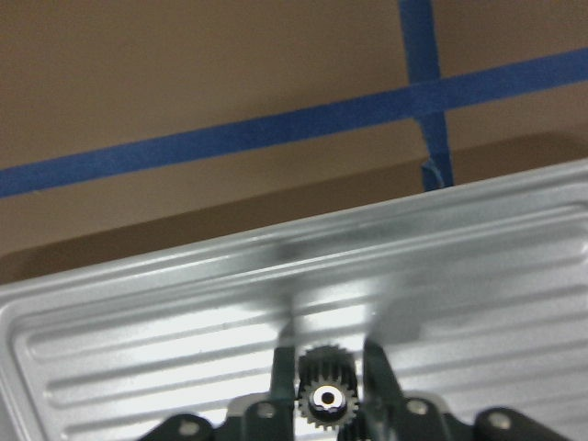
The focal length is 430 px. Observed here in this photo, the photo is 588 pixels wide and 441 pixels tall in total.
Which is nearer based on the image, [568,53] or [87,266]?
[568,53]

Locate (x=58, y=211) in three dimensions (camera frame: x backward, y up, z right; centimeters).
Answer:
(-15.4, 0.3, -8.6)

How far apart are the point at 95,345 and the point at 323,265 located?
92 millimetres

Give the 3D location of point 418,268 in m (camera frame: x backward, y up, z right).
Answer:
(-0.147, -0.017, 0.042)

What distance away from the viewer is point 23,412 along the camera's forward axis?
168 millimetres

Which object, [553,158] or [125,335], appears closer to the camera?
[553,158]

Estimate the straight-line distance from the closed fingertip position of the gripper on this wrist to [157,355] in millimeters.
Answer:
64

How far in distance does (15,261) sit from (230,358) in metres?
0.088

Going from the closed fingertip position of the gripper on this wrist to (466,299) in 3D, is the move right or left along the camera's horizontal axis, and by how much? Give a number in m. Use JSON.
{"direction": "right", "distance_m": 0.047}

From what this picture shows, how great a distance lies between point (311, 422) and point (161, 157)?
0.319ft

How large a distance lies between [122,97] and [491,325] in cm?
15.0

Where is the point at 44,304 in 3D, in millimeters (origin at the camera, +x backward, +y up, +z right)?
(-159, -31, -94)

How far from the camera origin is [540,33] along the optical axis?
0.132 meters

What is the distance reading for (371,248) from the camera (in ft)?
0.480

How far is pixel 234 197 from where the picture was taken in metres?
0.148

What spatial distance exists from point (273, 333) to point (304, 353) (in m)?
0.013

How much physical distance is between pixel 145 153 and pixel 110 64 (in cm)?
3.1

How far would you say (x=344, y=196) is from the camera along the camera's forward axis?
0.476 feet

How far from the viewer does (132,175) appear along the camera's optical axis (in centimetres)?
15.0

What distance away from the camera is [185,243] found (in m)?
0.153

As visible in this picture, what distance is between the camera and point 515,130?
5.41 inches

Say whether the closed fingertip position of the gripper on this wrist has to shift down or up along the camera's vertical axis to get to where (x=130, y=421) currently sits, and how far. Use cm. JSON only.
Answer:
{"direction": "down", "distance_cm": 2.1}

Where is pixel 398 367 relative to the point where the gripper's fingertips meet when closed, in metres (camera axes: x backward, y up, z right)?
(0.005, 0.005, 0.025)

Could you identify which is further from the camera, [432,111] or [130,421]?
[130,421]

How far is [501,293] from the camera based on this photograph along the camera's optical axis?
14.7 centimetres
